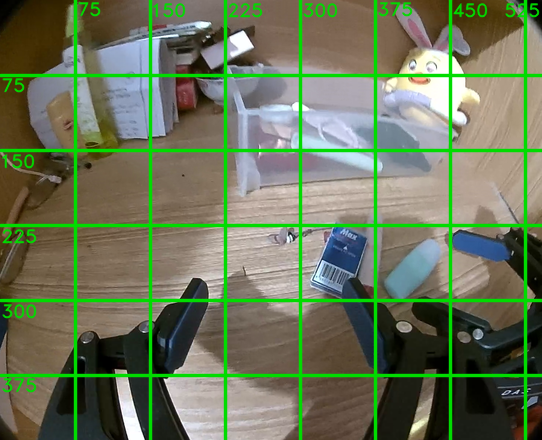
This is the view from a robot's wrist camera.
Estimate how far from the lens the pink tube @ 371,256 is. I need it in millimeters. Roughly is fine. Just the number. 147
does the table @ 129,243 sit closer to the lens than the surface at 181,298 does No
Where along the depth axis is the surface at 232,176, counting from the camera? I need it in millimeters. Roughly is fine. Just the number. 212
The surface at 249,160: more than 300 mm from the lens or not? No
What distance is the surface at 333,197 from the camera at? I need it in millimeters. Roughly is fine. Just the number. 203
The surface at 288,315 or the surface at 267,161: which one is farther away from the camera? surface at 267,161
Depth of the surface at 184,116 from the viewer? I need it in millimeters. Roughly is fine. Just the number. 296
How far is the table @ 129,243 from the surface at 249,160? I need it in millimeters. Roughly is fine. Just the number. 118
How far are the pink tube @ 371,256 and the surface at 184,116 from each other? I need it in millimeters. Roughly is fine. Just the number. 310
